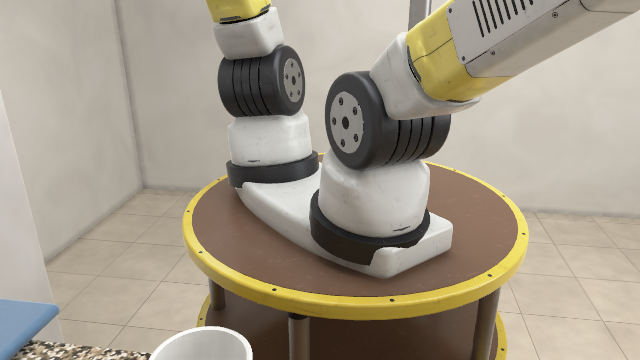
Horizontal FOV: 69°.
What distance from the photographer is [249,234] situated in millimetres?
713

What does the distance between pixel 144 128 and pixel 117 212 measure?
57.8cm

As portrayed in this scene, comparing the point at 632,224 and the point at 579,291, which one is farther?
the point at 632,224

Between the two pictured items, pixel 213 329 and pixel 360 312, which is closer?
pixel 213 329

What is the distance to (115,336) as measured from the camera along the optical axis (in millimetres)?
1817

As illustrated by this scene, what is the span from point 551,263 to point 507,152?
0.726m

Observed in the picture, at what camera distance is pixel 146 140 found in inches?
121.10

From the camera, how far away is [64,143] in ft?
7.903

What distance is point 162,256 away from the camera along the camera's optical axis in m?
2.375

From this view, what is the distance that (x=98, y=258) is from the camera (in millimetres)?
2358

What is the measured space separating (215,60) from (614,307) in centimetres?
242.1

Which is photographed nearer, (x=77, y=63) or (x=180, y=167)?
(x=77, y=63)

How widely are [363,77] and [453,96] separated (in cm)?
11.5

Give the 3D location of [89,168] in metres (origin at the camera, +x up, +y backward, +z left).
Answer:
(0.065, -2.623, 1.302)

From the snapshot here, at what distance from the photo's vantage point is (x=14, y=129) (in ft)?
6.829

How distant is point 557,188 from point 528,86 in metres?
0.655

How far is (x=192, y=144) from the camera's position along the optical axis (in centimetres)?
303.6

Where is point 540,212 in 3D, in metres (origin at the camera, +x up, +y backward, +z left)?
(-0.200, -2.851, -1.354)

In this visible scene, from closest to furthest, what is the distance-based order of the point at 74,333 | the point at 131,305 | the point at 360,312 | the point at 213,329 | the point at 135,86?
the point at 213,329 < the point at 360,312 < the point at 74,333 < the point at 131,305 < the point at 135,86

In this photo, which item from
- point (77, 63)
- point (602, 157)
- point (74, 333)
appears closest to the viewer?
point (74, 333)

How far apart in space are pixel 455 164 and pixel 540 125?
1.697 ft

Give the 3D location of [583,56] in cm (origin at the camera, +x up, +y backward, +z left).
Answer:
(66.5, -249.8, -141.8)

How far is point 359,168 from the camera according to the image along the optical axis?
0.558 m
